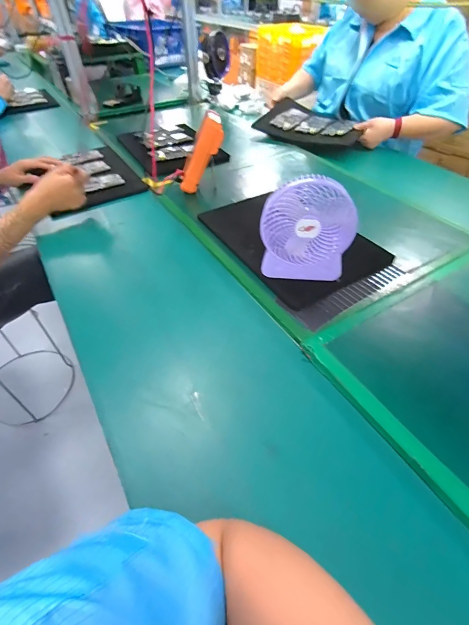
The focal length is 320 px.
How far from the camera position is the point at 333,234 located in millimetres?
499

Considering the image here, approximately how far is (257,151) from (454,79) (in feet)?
1.973

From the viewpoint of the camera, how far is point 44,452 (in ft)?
3.621

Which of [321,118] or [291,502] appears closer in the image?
[291,502]

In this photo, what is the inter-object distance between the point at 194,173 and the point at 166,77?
1344 millimetres

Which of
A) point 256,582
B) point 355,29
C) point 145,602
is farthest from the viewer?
point 355,29

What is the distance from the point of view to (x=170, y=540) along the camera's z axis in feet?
0.784

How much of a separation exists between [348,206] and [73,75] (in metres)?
1.191

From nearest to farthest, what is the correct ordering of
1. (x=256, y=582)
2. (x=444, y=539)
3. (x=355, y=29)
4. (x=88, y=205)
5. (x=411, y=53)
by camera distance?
(x=256, y=582), (x=444, y=539), (x=88, y=205), (x=411, y=53), (x=355, y=29)

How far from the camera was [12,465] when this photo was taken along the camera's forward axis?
1073 mm

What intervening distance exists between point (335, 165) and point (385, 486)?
102.9 cm

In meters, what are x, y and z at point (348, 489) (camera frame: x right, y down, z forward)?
(0.139, 0.218, 0.396)

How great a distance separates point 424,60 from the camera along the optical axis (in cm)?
94.7

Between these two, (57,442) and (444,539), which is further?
(57,442)

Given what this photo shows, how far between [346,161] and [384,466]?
3.312 feet

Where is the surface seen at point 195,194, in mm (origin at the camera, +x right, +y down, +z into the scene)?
(-98, -297, 815)

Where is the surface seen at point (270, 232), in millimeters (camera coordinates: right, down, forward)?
(57, -127, 512)

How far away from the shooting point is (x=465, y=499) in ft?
1.158

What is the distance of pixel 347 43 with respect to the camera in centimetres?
109.9

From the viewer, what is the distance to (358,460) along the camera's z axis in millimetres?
408

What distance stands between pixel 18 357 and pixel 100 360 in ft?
3.543

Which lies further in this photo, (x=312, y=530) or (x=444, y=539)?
(x=312, y=530)

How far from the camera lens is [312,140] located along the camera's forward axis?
1.026 m
